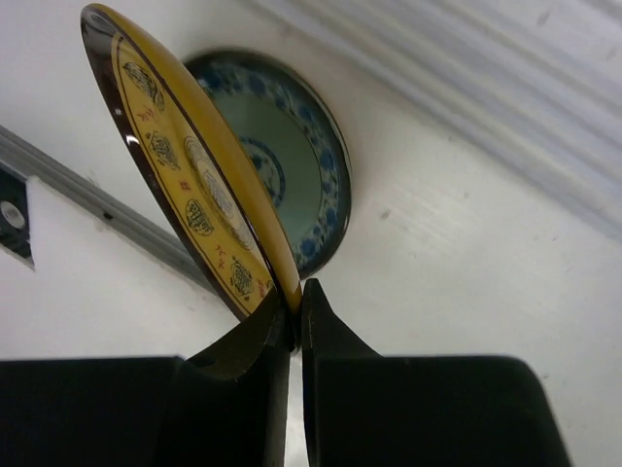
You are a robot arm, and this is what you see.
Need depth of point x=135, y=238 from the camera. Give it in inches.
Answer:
13.3 in.
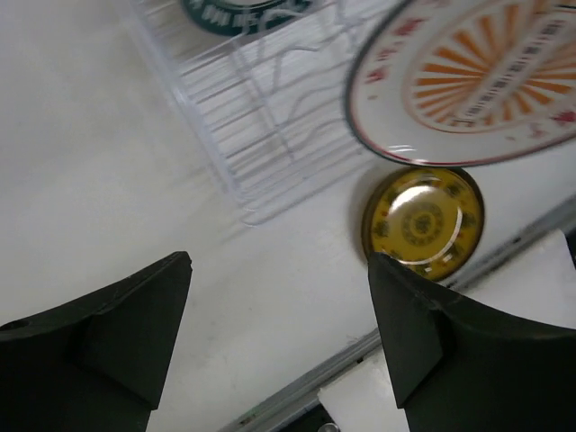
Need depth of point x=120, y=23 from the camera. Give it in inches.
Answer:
12.8 in.
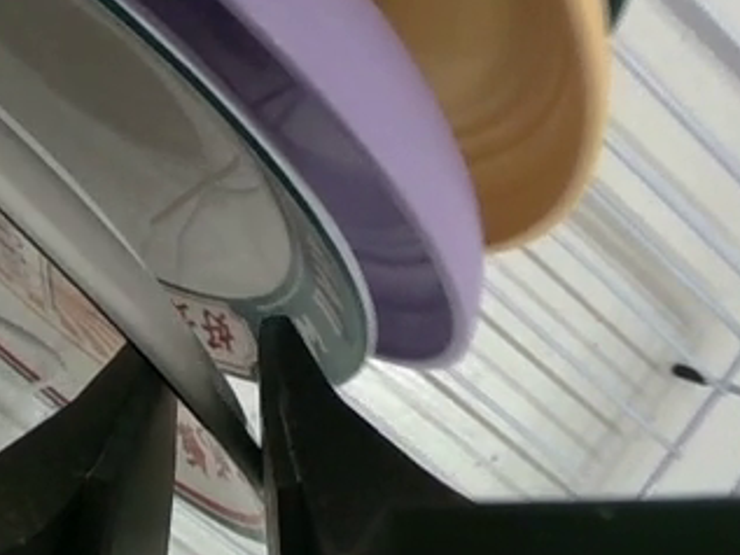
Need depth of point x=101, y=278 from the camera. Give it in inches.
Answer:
4.6 in.
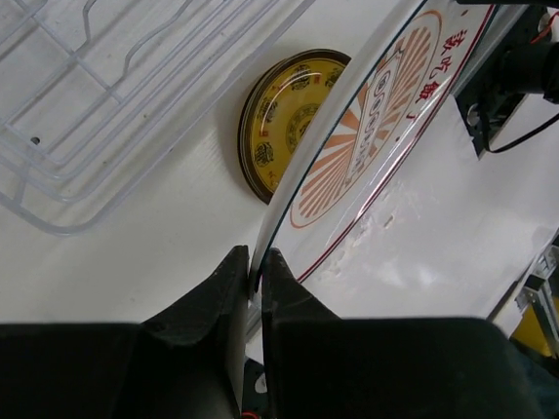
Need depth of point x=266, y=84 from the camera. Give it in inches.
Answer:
12.7 in.
